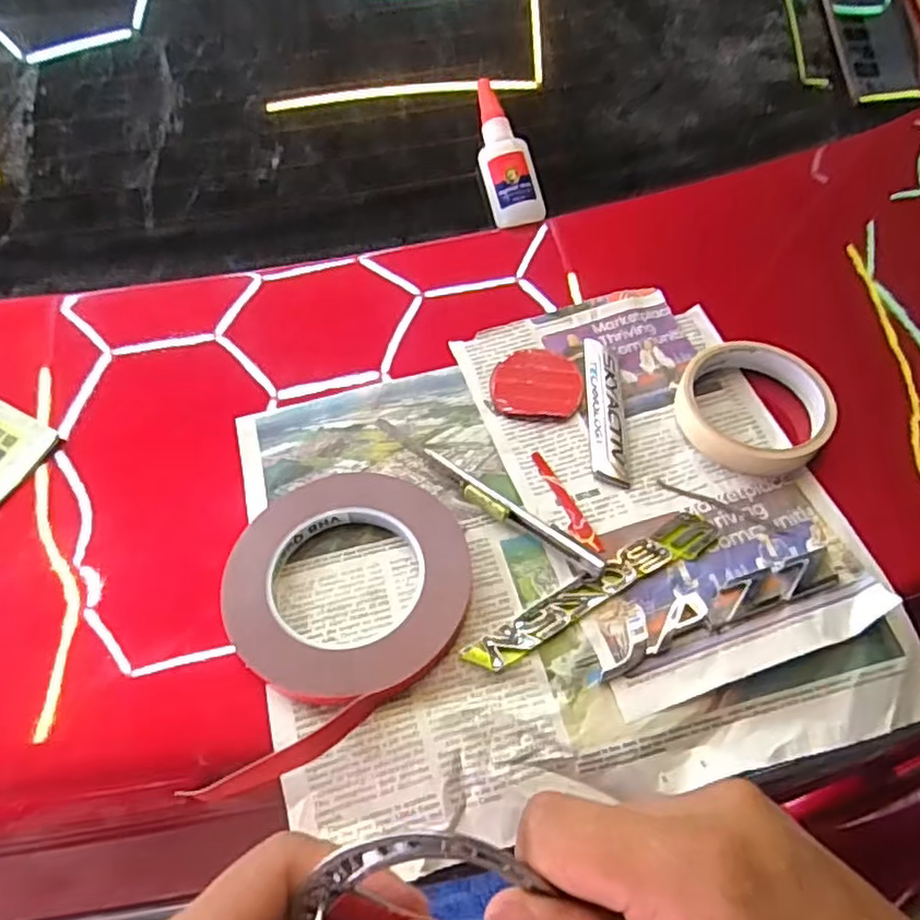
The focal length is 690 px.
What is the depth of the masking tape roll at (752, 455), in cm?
41.0
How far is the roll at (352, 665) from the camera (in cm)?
35.0
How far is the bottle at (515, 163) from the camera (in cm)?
51.9
